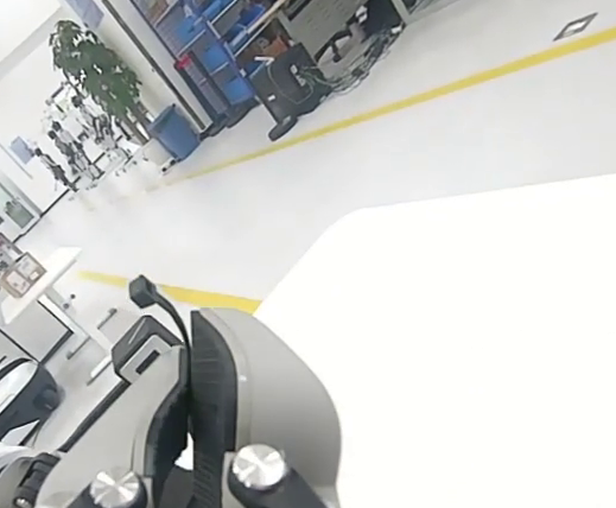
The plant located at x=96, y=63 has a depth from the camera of 493 centimeters.
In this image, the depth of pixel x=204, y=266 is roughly 311 centimeters.
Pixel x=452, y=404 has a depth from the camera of 47 centimeters.
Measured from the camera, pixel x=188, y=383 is 11 centimeters away.
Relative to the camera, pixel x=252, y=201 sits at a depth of 345 centimeters.
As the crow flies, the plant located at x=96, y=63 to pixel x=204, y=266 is 292 centimeters.
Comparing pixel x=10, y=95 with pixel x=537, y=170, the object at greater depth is pixel x=10, y=95.
